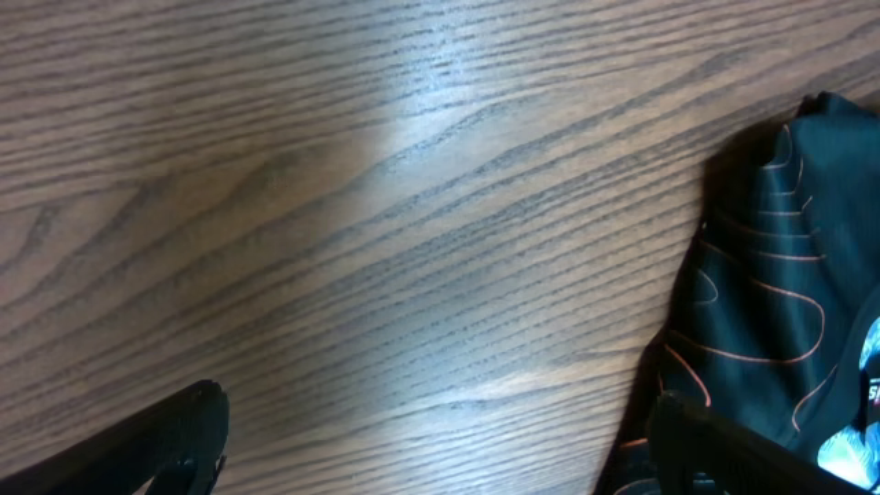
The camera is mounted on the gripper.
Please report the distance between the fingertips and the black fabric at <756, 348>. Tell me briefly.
184 mm.

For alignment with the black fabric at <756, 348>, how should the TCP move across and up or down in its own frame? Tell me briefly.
Shift 147 mm to the right and 60 mm down.

